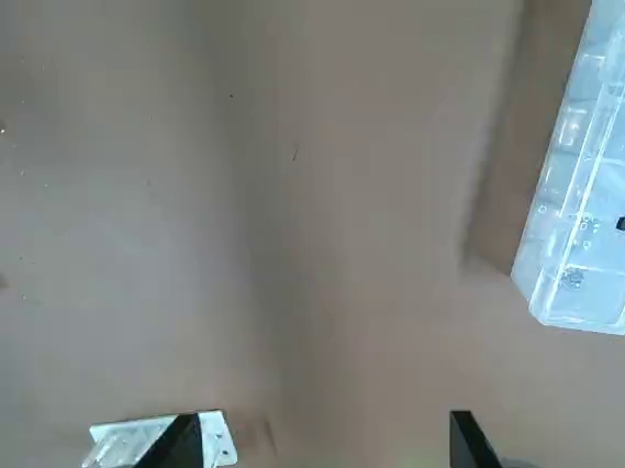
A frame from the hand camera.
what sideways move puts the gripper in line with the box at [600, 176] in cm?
right: 26.0 cm
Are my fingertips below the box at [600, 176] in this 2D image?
yes
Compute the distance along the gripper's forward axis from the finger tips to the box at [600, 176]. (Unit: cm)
29.2 cm
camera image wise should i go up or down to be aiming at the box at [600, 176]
up
